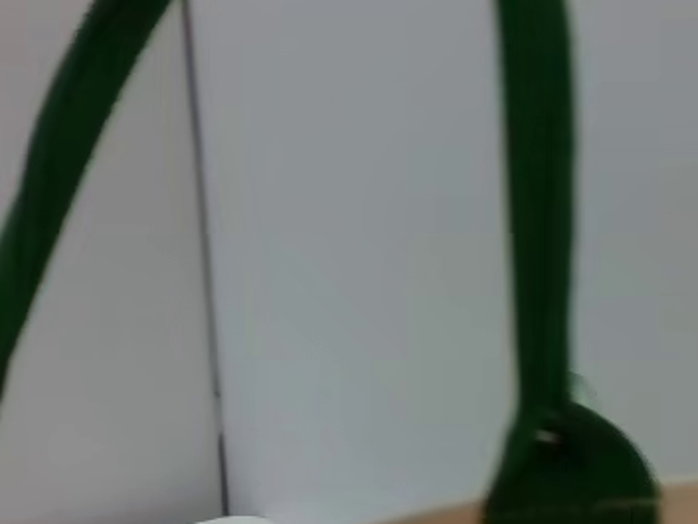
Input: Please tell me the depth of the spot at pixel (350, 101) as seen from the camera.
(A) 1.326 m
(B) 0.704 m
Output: (B) 0.704 m
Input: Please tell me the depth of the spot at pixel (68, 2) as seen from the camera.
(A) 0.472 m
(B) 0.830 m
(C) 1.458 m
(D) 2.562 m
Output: (B) 0.830 m
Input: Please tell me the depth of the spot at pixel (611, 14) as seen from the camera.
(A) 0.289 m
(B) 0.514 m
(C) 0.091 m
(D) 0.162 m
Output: (B) 0.514 m
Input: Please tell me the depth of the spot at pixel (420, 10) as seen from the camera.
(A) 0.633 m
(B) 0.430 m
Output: (A) 0.633 m
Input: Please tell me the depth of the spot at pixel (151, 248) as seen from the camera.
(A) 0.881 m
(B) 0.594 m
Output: (A) 0.881 m
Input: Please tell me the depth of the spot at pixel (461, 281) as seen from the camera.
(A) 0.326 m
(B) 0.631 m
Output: (B) 0.631 m
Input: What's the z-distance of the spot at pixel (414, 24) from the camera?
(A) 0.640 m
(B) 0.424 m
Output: (A) 0.640 m
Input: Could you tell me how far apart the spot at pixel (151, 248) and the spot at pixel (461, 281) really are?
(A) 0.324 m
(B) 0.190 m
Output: (A) 0.324 m
